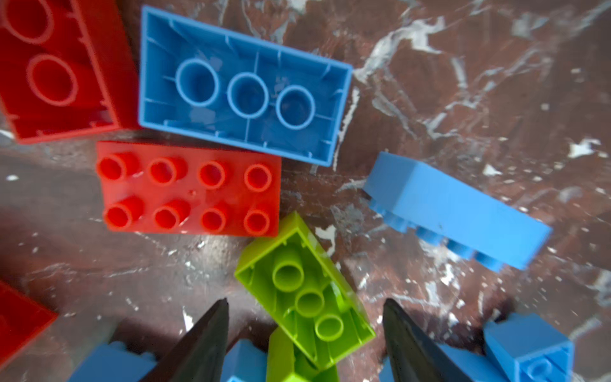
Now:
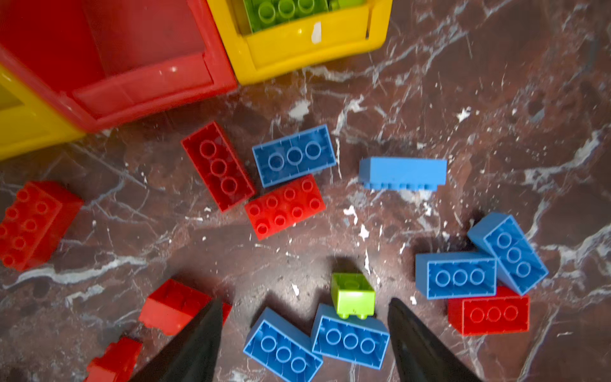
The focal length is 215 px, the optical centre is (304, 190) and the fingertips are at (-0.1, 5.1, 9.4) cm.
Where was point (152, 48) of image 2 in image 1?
out of view
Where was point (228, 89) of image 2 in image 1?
out of view
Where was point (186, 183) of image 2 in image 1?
out of view
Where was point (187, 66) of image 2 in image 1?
out of view
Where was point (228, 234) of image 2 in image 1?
[70, 189]
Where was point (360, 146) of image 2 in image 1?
[393, 125]
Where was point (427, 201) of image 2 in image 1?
[453, 264]
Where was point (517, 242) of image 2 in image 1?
[552, 374]
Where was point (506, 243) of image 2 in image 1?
[540, 372]
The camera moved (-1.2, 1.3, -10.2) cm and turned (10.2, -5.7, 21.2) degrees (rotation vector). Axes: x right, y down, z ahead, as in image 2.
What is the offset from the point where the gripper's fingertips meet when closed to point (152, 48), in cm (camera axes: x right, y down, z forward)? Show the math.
Match in image 1: out of view, so can't triangulate
Estimated depth ≈ 18.5 cm
Right of the camera ≈ -13.1 cm
Down from the camera ≈ -11.5 cm
From the fingertips = (right, down, depth) - fingertips = (-13.1, -11.5, 18.5) - (-0.1, 5.1, 9.4) = (-13.0, -16.6, 9.1) cm
Between the fingers? no
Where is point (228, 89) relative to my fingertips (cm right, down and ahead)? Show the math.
Match in image 1: out of view, so can't triangulate
Estimated depth ≈ 16.7 cm
Right of the camera ≈ -5.9 cm
Down from the camera ≈ -7.3 cm
From the fingertips = (right, down, depth) - fingertips = (-5.9, -7.3, 16.7) - (-0.1, 5.1, 9.4) = (-5.8, -12.4, 7.3) cm
Between the fingers? no
